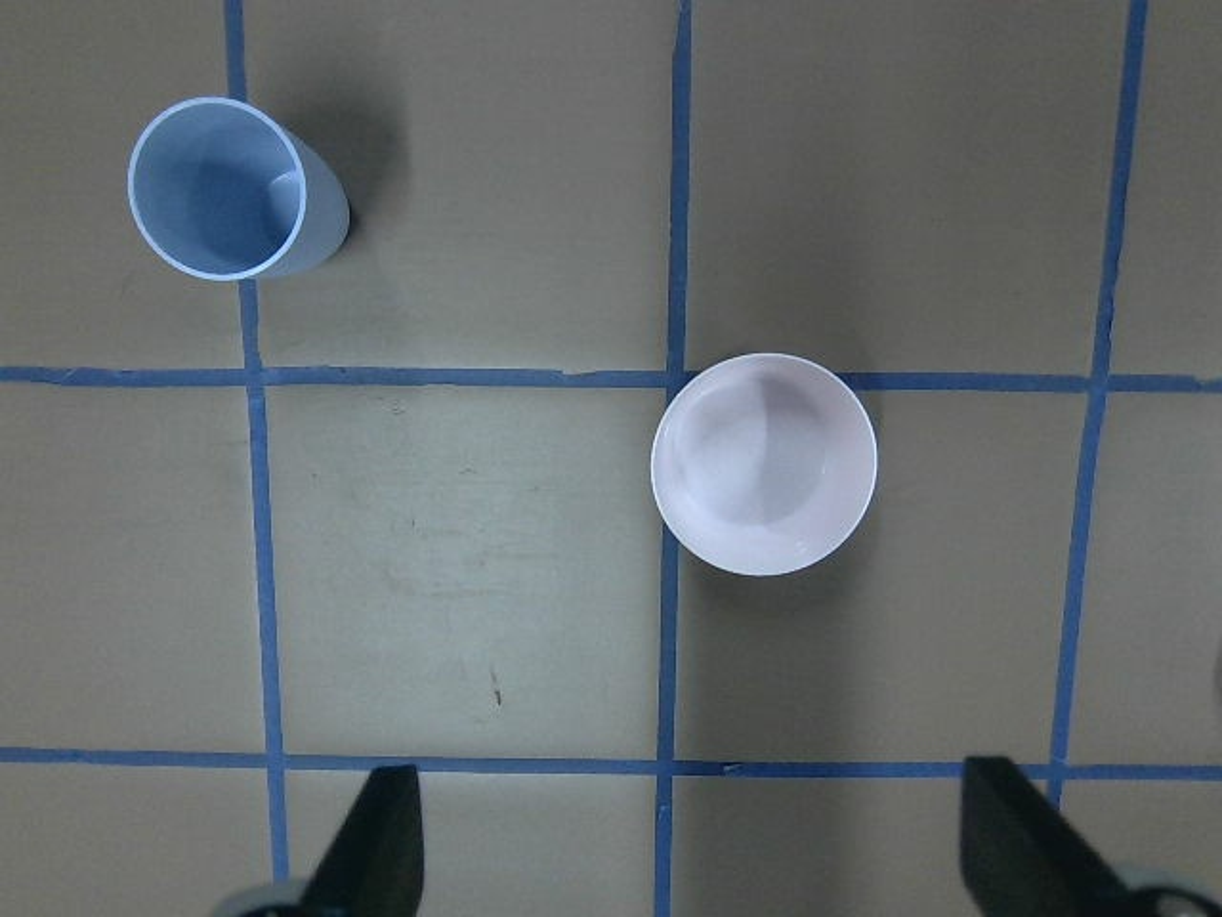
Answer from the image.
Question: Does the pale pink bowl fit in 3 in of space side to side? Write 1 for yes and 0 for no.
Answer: 0

